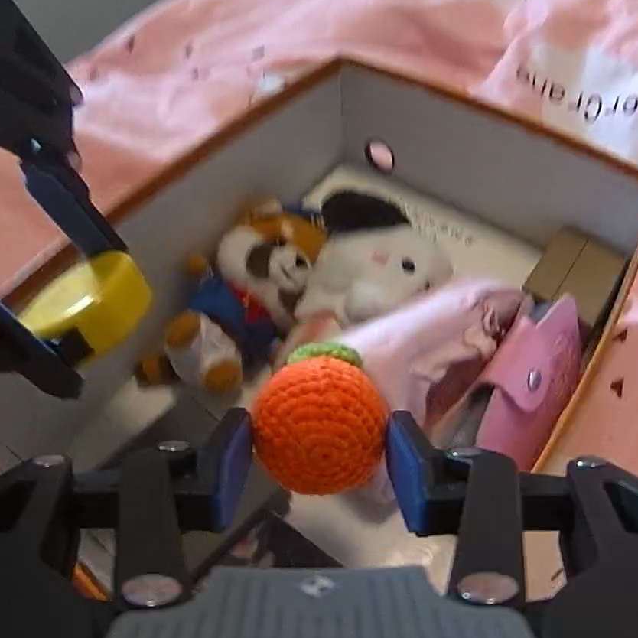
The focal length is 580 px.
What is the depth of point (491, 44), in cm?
48.6
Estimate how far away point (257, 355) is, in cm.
31.4
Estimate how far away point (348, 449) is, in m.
0.13
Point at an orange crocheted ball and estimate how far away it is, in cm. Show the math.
Pixel: (320, 416)
Edges: (314, 358), (327, 493)
Size in the image = √((327 - 314)² + (493 - 358)²) = 136 px
Physical size ≈ 3.4 cm
Distance from the camera = focal length × physical size / size in the image = 580 × 3.4 / 136 = 14.5 cm
